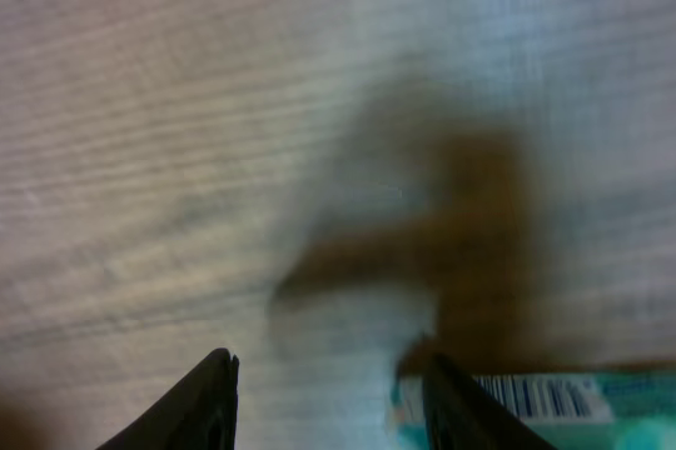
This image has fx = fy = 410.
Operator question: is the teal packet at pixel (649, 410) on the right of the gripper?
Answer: Yes.
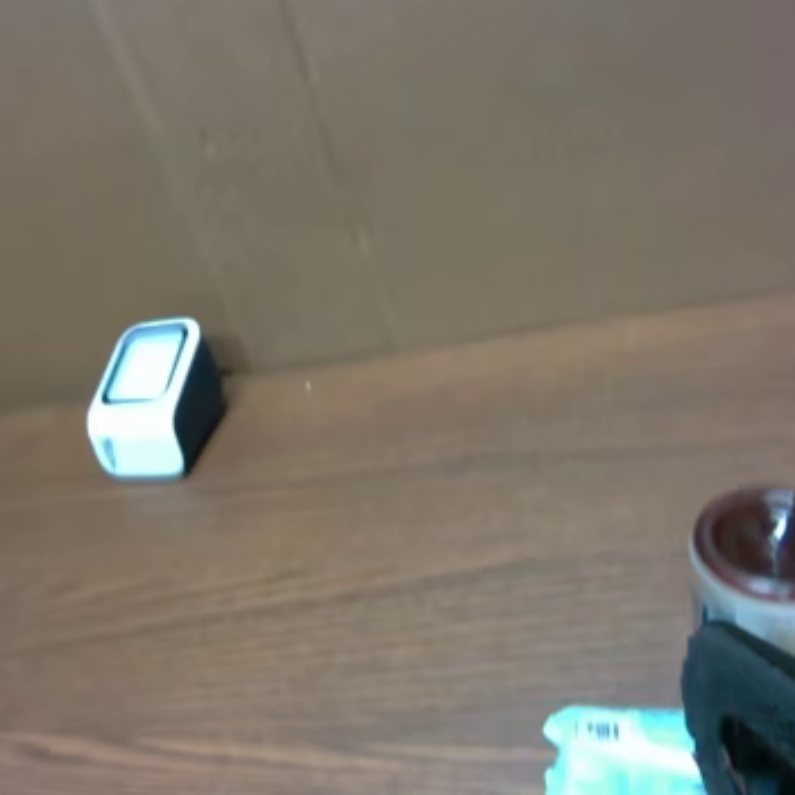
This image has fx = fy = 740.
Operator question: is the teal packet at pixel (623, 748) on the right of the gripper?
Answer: Yes.
